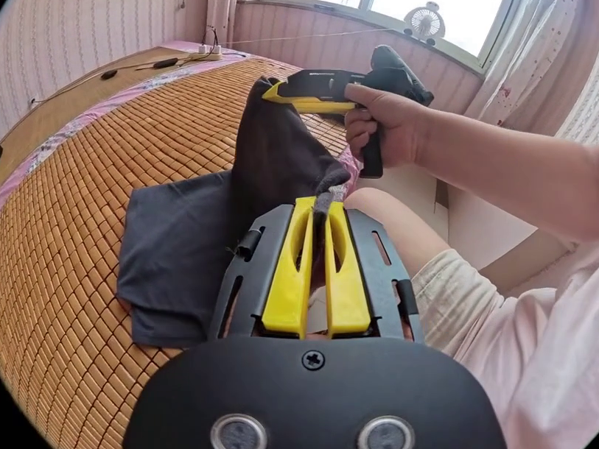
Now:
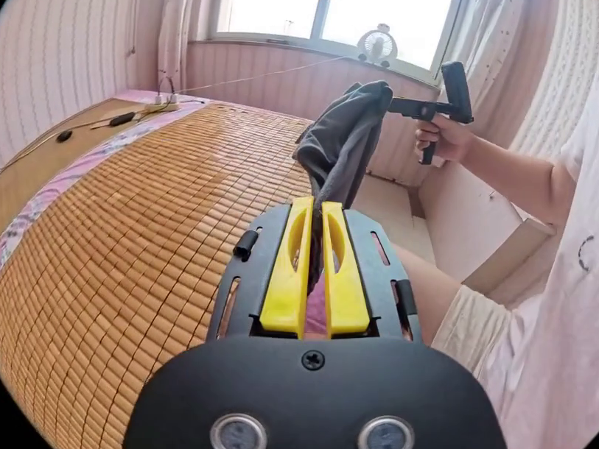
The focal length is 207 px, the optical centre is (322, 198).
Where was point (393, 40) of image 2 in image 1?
[441, 20]
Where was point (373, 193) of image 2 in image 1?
[400, 171]
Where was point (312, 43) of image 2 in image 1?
[359, 12]
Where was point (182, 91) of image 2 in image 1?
[227, 45]
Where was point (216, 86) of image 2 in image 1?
[261, 42]
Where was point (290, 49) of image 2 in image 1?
[336, 16]
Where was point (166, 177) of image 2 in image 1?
[194, 110]
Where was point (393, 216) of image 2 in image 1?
[414, 197]
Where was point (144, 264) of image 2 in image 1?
[157, 172]
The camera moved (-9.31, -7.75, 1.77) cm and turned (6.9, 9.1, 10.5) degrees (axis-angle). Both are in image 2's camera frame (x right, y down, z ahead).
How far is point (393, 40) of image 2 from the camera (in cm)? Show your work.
Match in image 1: (441, 20)
Lens distortion: too large to triangulate
Depth by eye: about 121.0 cm
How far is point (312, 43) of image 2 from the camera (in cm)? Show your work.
Match in image 1: (359, 12)
Lens distortion: too large to triangulate
Depth by eye: about 146.2 cm
